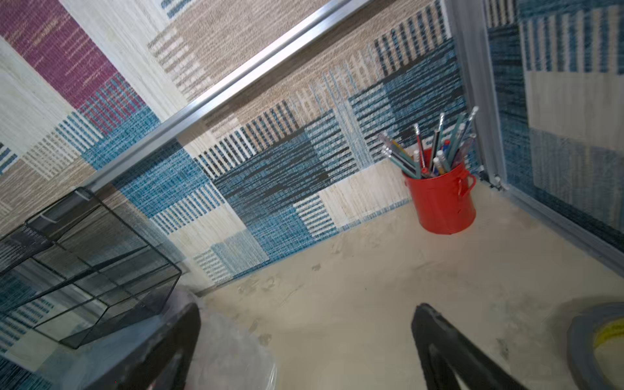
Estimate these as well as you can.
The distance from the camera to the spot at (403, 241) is 16.5 inches.
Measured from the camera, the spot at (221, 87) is 15.5 inches away.
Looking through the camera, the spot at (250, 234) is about 23.1 inches away.
